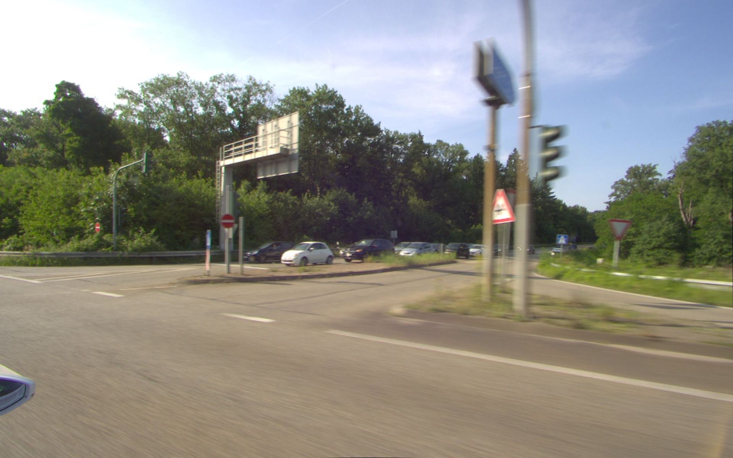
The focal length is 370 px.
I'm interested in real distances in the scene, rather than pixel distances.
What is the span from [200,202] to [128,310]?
23.0 m

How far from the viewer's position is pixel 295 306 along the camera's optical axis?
9.11m

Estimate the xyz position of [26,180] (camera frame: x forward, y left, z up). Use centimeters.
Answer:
(3631, 3302, 517)

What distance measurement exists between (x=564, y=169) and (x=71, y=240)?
1121 inches

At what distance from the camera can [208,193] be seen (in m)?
30.1

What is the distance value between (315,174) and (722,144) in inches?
2865

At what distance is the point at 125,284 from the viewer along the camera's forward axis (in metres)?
12.9

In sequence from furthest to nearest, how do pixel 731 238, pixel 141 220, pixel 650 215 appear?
1. pixel 650 215
2. pixel 731 238
3. pixel 141 220

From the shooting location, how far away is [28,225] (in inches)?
1182

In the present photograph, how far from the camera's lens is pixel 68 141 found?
48.3m

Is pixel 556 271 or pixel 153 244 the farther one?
pixel 153 244

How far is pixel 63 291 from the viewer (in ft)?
36.2

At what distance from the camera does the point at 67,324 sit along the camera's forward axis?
6.67m

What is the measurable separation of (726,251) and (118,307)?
8931cm

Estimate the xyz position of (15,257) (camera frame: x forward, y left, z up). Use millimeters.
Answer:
(23226, 21791, -1279)

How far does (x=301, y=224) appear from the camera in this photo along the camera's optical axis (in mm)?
41039

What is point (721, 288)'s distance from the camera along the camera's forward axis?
40.6ft

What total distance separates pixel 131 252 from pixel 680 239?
286 feet

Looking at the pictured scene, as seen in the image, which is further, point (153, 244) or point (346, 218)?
point (346, 218)

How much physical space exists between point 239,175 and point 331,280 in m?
41.5

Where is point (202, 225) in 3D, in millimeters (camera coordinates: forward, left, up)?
(30575, 13392, 790)

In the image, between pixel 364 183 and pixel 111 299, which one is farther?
pixel 364 183

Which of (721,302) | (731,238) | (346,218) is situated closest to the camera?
(721,302)
